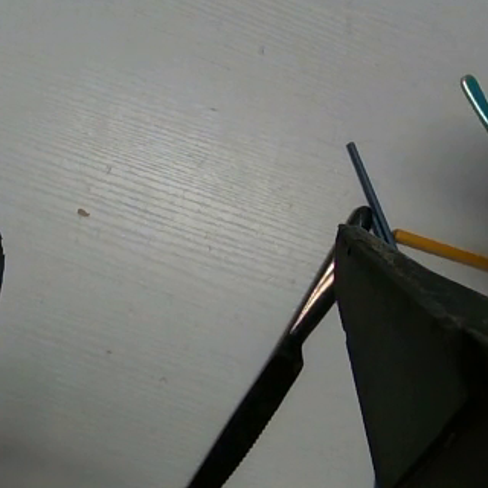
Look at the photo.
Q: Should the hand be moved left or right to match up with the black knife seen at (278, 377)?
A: right
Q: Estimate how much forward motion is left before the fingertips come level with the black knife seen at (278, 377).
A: 0.045 m
